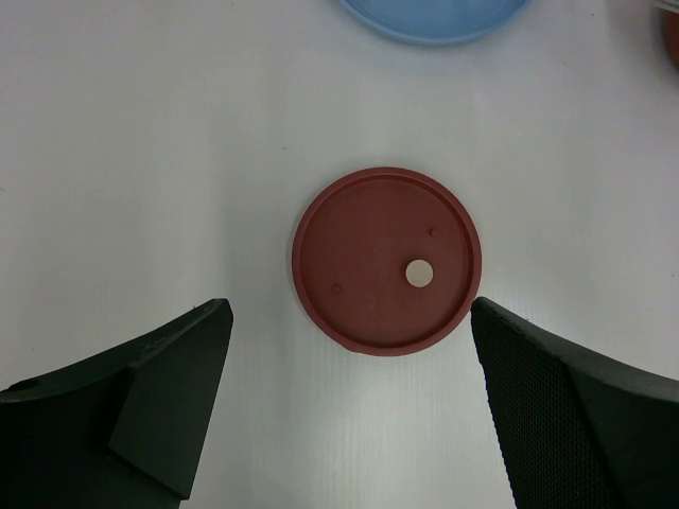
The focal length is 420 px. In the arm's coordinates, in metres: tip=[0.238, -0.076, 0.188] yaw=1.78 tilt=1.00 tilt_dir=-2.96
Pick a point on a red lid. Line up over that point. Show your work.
Red lid: at (380, 220)
Where the gripper would land: (341, 307)
Gap right in the image ≈ 0.031 m
Gap up in the image ≈ 0.068 m
Image right, in the arm's axes = (cos(yaw), sin(yaw)) = (cos(1.78), sin(1.78)) = (-0.208, 0.978)
Image up, in the arm's axes = (-sin(yaw), cos(yaw)) = (-0.978, -0.208)
Move = gap right × image right + gap up × image up = 0.031 × (-0.208, 0.978) + 0.068 × (-0.978, -0.208) = (-0.073, 0.016) m
New position = tip + move = (0.238, -0.076) + (-0.073, 0.016) = (0.165, -0.060) m
Distance to move = √((-0.073)² + 0.016²) = 0.075 m
Lined up before moving (within 0.02 m)? 0.075 ≥ 0.02, so no
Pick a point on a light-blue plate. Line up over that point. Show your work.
Light-blue plate: at (422, 21)
Where the gripper would land: (341, 307)
Gap right in the image ≈ 0.068 m
Gap up in the image ≈ 0.233 m
Image right, in the arm's axes = (cos(yaw), sin(yaw)) = (cos(1.78), sin(1.78)) = (-0.208, 0.978)
Image up, in the arm's axes = (-sin(yaw), cos(yaw)) = (-0.978, -0.208)
Move = gap right × image right + gap up × image up = 0.068 × (-0.208, 0.978) + 0.233 × (-0.978, -0.208) = (-0.242, 0.018) m
New position = tip + move = (0.238, -0.076) + (-0.242, 0.018) = (-0.004, -0.058) m
Distance to move = √((-0.242)² + 0.018²) = 0.243 m
Lined up before moving (within 0.02 m)? 0.243 ≥ 0.02, so no
